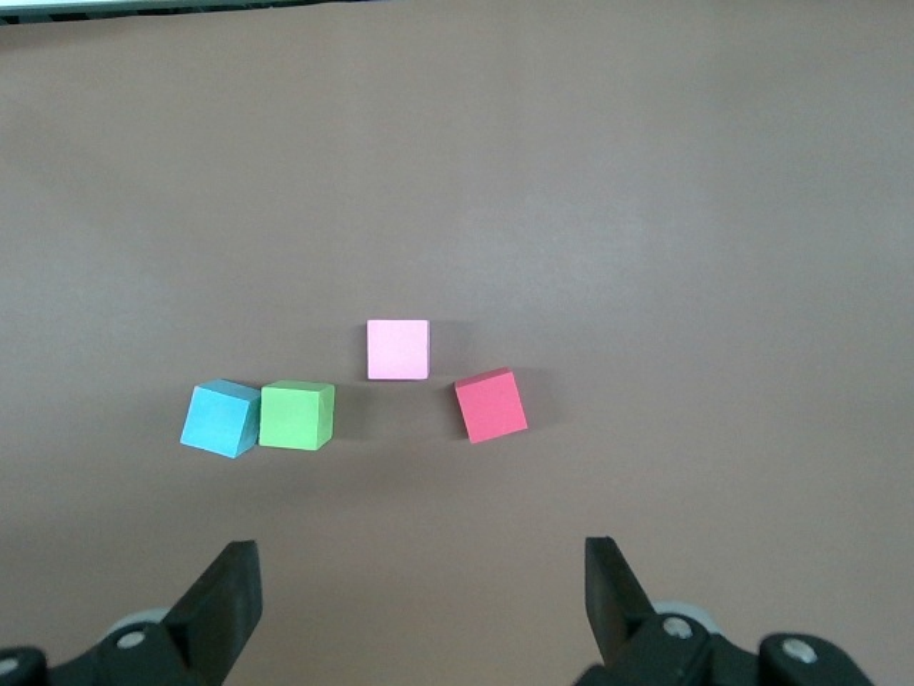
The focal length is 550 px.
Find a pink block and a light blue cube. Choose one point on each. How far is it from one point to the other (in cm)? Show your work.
Pink block: at (487, 396), depth ≈ 55.6 cm
Light blue cube: at (223, 413), depth ≈ 55.6 cm
Offset across the image ≈ 26.7 cm
Depth offset = 55.6 − 55.6 = 0.0 cm
Total distance = √(offset across the image² + depth offset²) = √(26.7² + 0.0²) = 26.7 cm
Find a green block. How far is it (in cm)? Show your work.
Location: (296, 408)
Opposite edges: (294, 447), (299, 381)
Span in pixels = √((299 − 294)² + (447 − 381)²) = 66 px
Real span ≈ 6.7 cm
Depth = focal length × real span / span in pixels = 550 × 6.7 / 66 = 55.8 cm
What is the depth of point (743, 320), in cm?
60.8
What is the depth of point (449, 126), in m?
0.599
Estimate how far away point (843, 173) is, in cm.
59.9
